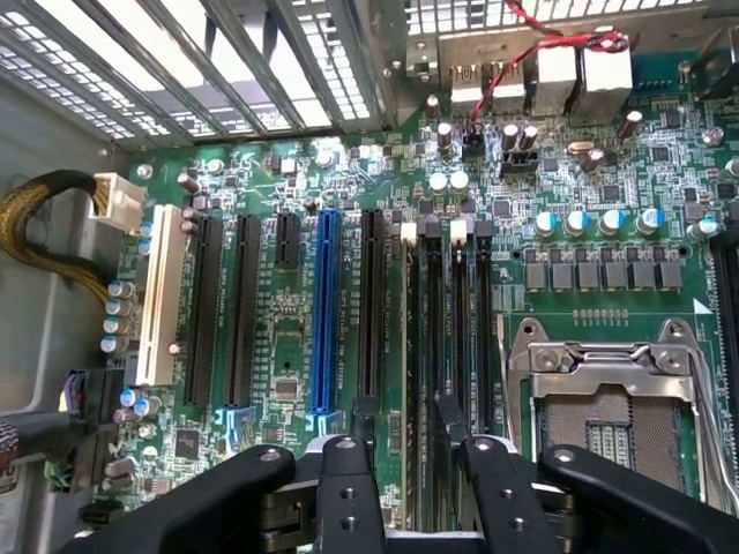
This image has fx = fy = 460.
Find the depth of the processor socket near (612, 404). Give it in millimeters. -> Roughly 177 millimeters from the viewpoint.
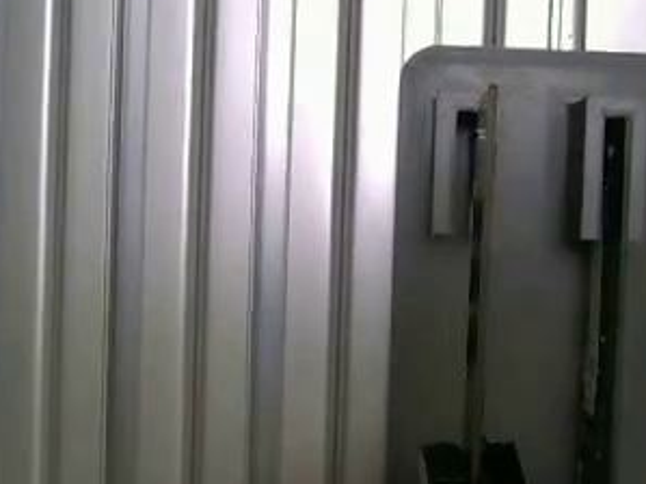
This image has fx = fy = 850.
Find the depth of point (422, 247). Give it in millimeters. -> Roughly 227 millimeters from the viewpoint.
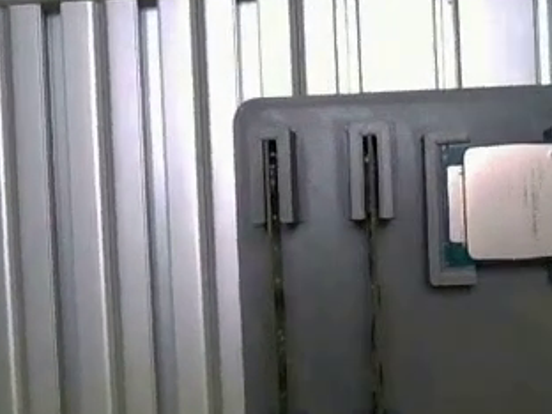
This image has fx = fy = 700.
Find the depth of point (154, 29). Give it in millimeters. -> Roughly 292 millimeters from the viewpoint.
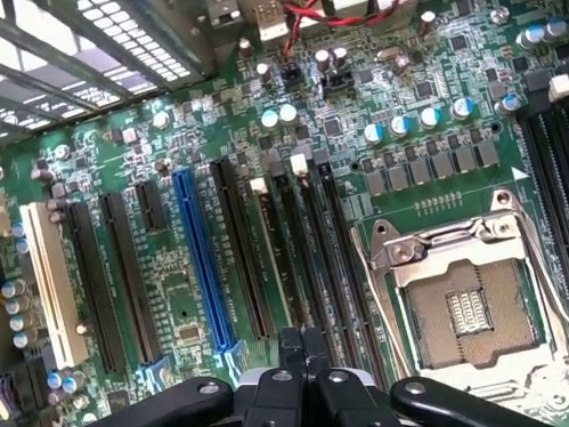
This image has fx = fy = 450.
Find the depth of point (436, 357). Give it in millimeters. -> Roughly 211 millimeters from the viewpoint.
